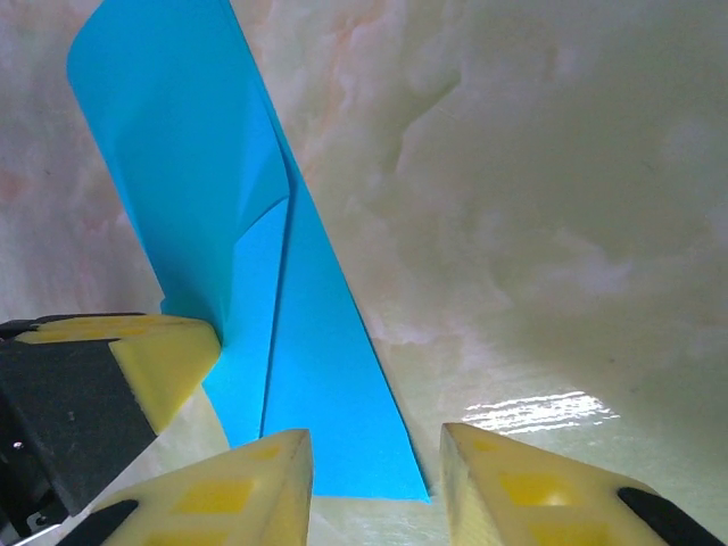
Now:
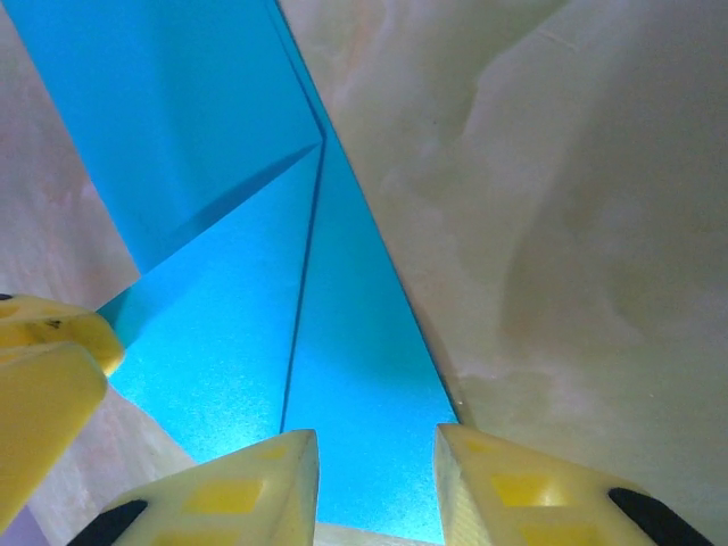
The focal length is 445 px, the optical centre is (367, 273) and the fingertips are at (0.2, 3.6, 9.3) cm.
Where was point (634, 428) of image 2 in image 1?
[517, 369]
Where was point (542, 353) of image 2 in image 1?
[453, 319]
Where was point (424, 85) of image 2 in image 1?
[371, 138]
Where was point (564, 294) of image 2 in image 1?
[464, 275]
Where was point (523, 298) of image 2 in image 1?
[439, 280]
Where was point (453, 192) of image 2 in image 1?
[392, 208]
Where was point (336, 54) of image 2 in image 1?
[314, 118]
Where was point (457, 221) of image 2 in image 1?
[396, 228]
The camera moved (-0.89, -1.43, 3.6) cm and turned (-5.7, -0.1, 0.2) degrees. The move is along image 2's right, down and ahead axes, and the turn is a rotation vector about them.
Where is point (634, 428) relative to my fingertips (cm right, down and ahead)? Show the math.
Same point in image 1: (517, 369)
Lens distortion: small
With the camera's turn undone = (517, 369) rotated by (5.7, 0.1, -0.2) degrees = (516, 323)
Shift in x = 516 - 634 = -118 px
Pixels from centre = 516 - 367 = 149 px
Depth = (focal length * move right - pixels from centre * move ahead) / shift = (445 * (-0.89) - 149 * 3.6) / (-118) = (-396.05 - 536.4) / (-118) = -932.45 / (-118) = 7.9 cm
Right of the camera = (x - centre x) * depth / focal length = (634 - 367) * 7.9 / 445 = 4.7 cm
Down from the camera = (y - centre y) * depth / focal length = (428 - 273) * 7.9 / 445 = 2.8 cm
Offset = (right, down, depth) - fingertips = (4.7, 2.8, 7.9) - (0.2, 3.6, 9.3) = (4.5, -0.8, -1.4) cm
Between the fingers? maybe
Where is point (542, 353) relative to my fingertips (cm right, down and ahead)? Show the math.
Same point in image 1: (453, 319)
Lens distortion: small
With the camera's turn undone = (453, 319) rotated by (5.7, 0.1, -0.2) degrees = (453, 274)
Shift in x = 453 - 542 = -89 px
Pixels from centre = 453 - 367 = 86 px
Depth = (focal length * move right - pixels from centre * move ahead) / shift = (445 * (-0.89) - 86 * 3.6) / (-89) = (-396.05 - 309.6) / (-89) = -705.65 / (-89) = 7.9 cm
Right of the camera = (x - centre x) * depth / focal length = (542 - 367) * 7.9 / 445 = 3.1 cm
Down from the camera = (y - centre y) * depth / focal length = (353 - 273) * 7.9 / 445 = 1.4 cm
Offset = (right, down, depth) - fingertips = (3.1, 1.4, 7.9) - (0.2, 3.6, 9.3) = (2.9, -2.2, -1.4) cm
Between the fingers? no
